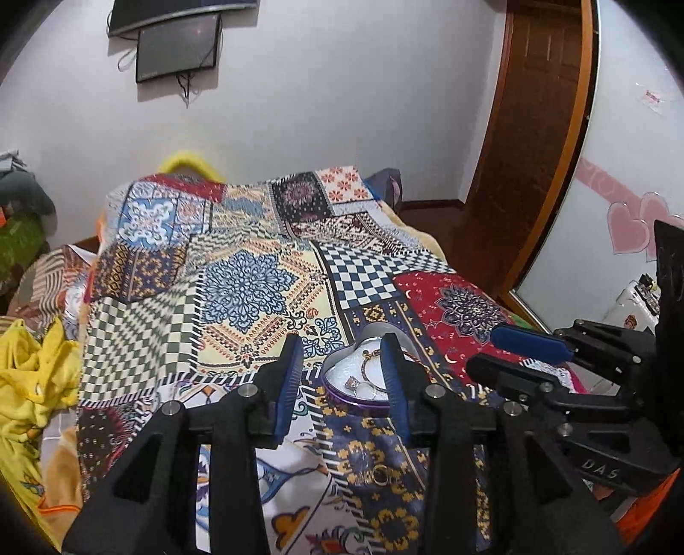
Looking at this photo, what's the depth of point x=272, y=229?
55.6 cm
Looking at this photo, what's the depth of point x=148, y=113?
80.7 cm
Looking at this photo, what's the depth of point x=337, y=360?
24.5 cm
Looking at this photo, what's the depth of point x=290, y=87?
105.5 cm
Looking at this photo, what's the depth of point x=391, y=174?
139.7 cm
Looking at this photo, what's the depth of point x=465, y=101?
146.6 cm
